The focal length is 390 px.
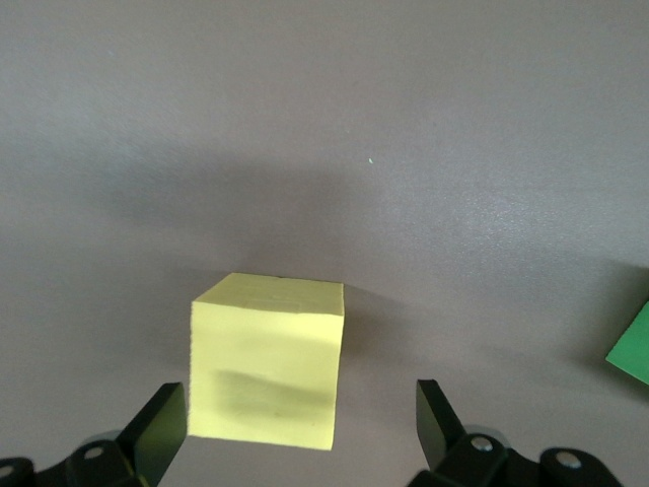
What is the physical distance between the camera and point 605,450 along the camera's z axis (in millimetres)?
222

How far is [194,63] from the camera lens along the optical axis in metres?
0.20

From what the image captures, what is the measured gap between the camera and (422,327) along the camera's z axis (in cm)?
21.6

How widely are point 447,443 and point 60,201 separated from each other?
0.22 meters

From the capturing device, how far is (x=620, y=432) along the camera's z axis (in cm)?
22.0

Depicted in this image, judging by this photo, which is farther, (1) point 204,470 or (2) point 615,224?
(1) point 204,470

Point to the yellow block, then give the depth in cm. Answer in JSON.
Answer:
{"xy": [267, 360], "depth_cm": 16.0}

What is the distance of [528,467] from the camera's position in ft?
0.33

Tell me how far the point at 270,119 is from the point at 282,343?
0.381 ft

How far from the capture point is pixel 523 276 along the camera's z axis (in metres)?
0.21

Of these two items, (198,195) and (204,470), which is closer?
(198,195)

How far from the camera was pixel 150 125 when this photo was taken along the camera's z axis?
0.21 m

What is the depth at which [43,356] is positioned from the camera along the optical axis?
0.23 metres

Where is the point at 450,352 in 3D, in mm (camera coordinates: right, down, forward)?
(69, 60, 218)

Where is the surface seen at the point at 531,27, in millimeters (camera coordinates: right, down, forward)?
(103, -109, 196)

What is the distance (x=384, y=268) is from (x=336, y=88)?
0.320ft
